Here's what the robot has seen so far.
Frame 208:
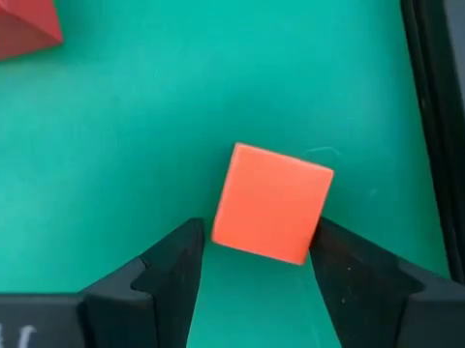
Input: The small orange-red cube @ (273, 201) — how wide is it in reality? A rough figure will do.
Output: Just about 0.03 m.
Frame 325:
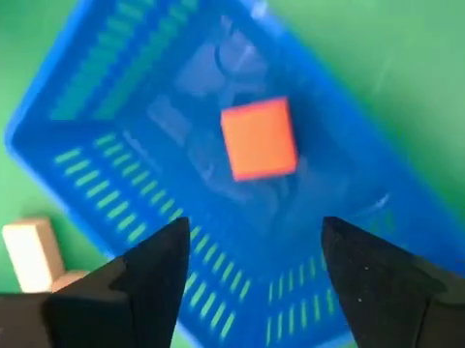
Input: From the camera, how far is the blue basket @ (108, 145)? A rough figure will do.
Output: 0.17 m from the camera.
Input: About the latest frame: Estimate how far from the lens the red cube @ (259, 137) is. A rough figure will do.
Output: 0.14 m from the camera.
